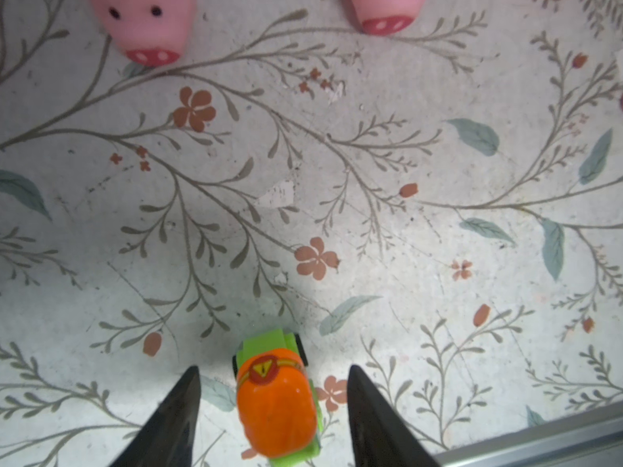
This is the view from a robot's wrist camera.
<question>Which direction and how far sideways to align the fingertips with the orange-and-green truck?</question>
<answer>Right: 0.002 m.</answer>
